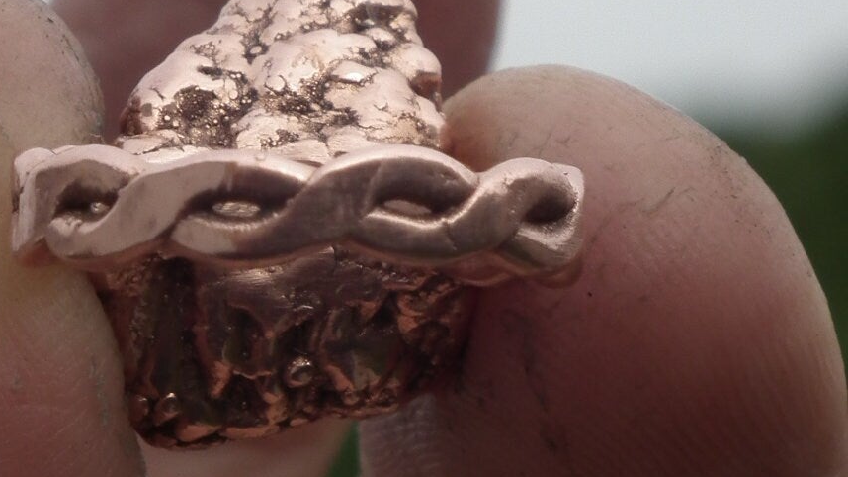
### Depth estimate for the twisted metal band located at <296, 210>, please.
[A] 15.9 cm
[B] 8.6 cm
[B]

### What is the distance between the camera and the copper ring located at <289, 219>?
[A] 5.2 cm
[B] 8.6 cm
[B]

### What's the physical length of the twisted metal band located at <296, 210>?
2.0 cm

